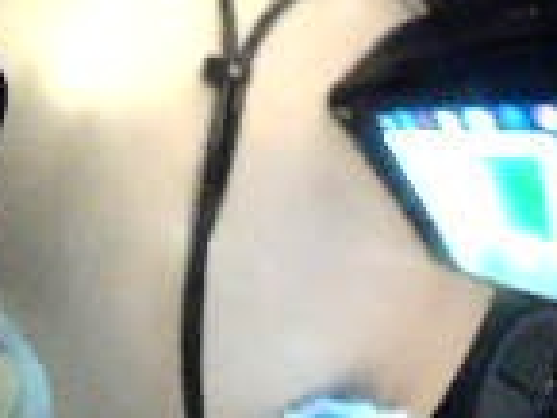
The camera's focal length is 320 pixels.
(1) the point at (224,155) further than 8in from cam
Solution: no
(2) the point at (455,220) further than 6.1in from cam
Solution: no
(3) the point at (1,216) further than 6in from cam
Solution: no
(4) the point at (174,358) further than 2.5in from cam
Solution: yes
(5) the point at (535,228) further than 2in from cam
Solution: yes
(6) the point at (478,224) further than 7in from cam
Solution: no
